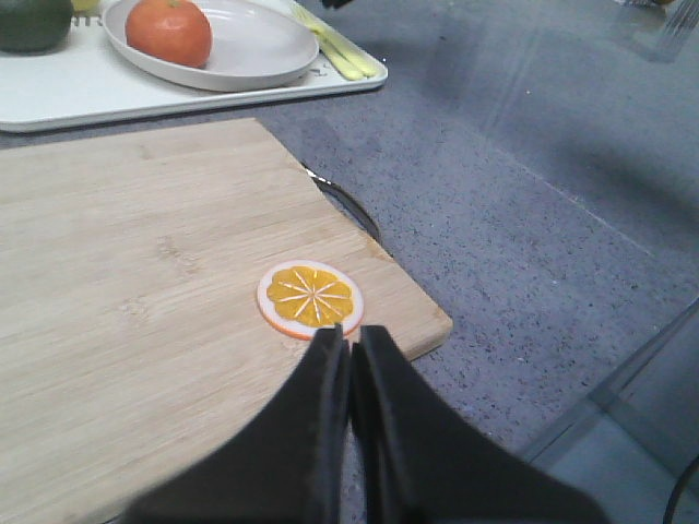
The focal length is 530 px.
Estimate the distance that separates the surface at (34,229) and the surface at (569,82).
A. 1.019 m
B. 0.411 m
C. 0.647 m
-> C
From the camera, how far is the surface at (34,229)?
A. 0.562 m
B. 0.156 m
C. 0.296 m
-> C
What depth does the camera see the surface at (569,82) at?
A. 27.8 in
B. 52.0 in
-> A
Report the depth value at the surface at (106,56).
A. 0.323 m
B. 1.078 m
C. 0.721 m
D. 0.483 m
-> D
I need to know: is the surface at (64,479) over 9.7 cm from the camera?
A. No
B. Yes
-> B
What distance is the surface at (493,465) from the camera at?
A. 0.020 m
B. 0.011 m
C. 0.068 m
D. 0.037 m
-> C
